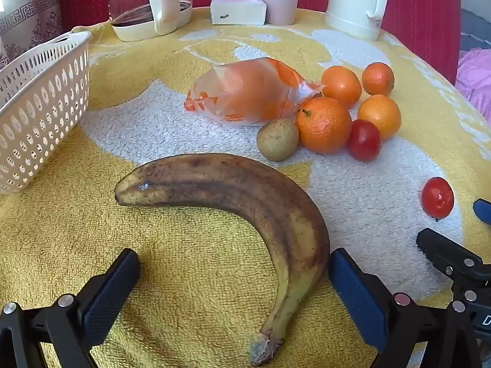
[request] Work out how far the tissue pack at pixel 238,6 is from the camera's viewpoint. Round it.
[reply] 30 cm.
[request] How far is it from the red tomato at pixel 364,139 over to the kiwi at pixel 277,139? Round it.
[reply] 6 cm.
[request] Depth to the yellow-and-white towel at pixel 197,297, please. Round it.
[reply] 10 cm.
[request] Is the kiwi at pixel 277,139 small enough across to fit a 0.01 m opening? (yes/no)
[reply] No.
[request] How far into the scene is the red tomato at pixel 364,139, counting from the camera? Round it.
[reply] 14 cm.
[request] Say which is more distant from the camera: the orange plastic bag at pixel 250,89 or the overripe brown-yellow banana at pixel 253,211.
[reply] The orange plastic bag.
